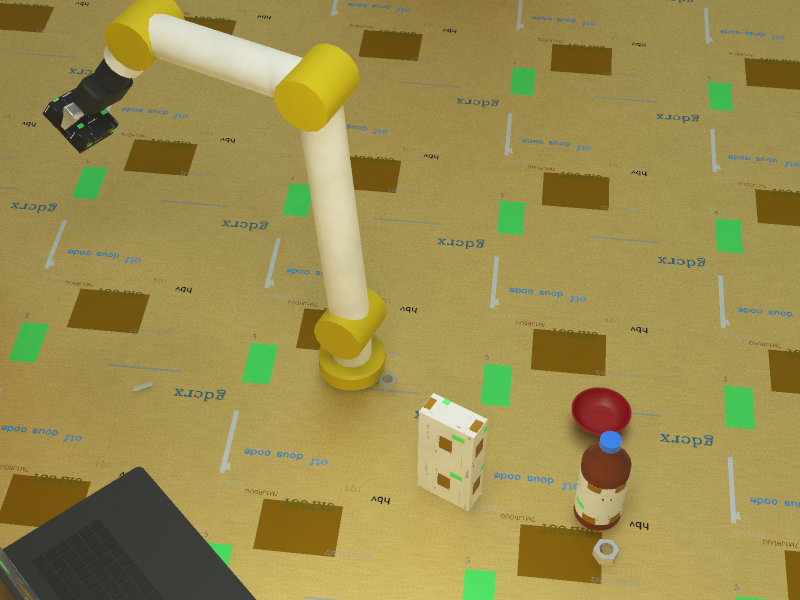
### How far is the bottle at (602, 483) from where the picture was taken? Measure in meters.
The bottle at (602, 483) sits about 1.96 metres away.

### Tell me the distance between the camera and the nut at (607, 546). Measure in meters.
About 2.02 metres.

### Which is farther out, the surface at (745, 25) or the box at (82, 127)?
The surface at (745, 25) is further.

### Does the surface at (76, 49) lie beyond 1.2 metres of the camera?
yep

